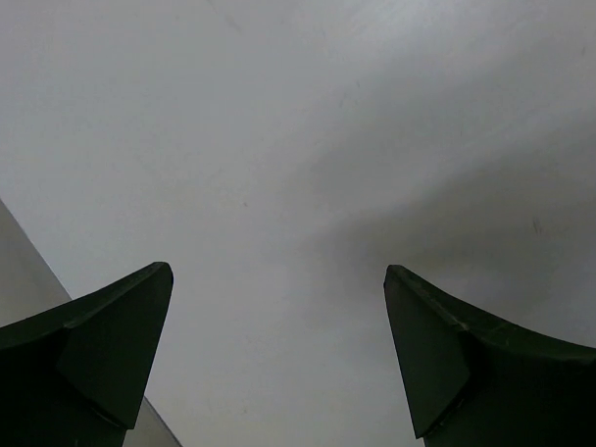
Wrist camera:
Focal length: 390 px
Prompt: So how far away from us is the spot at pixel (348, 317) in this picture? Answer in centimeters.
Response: 26.3 centimeters.

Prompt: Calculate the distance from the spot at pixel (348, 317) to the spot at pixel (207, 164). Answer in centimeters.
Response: 14.4 centimeters.

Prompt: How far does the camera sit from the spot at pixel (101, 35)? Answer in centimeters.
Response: 27.0 centimeters.

